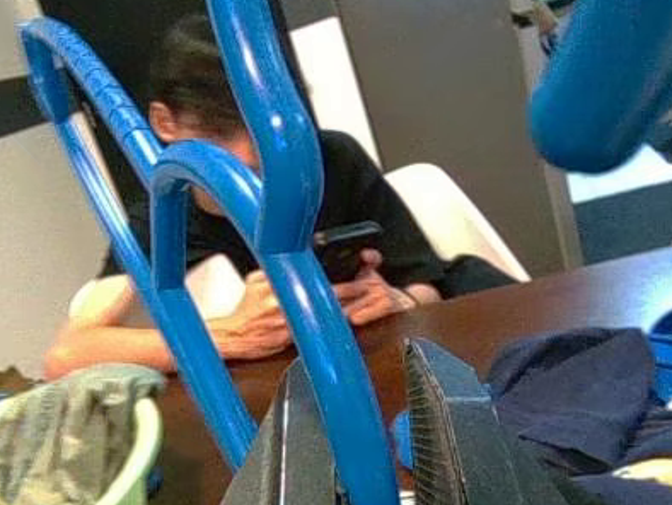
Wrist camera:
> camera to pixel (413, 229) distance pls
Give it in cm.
I'd say 101 centimeters.
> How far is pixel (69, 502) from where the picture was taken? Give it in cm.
Somewhere near 51 centimeters.
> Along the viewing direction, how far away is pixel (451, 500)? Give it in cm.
8 centimeters or so.
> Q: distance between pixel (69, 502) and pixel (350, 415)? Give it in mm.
About 506 millimeters.
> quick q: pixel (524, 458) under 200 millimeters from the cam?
yes
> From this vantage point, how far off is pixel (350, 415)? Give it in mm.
It's 78 millimeters away.
